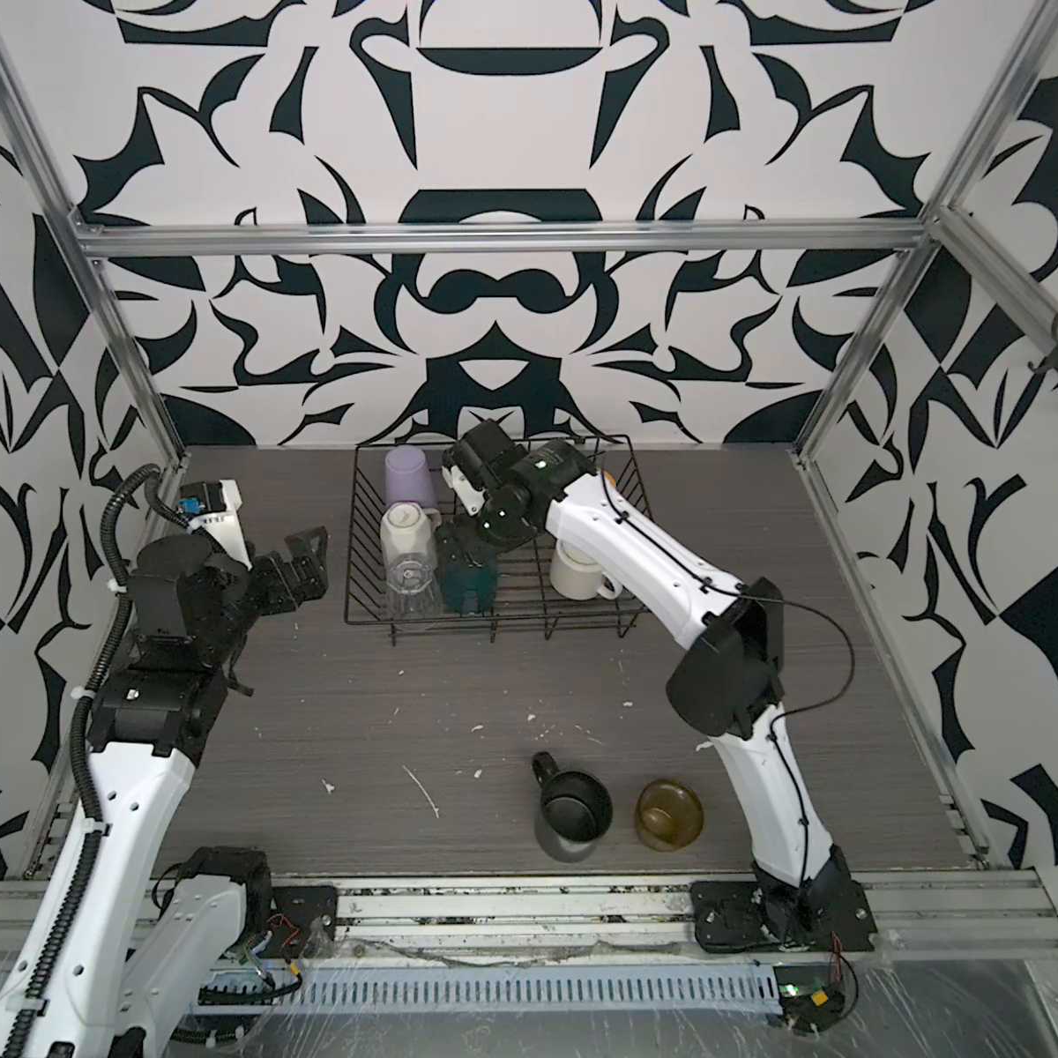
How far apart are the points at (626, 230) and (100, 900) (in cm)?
97.4
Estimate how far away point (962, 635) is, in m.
0.898
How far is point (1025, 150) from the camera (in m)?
0.805
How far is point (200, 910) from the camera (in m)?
0.593
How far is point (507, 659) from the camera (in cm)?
96.9
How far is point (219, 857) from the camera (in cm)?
67.4
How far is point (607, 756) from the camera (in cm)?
87.4
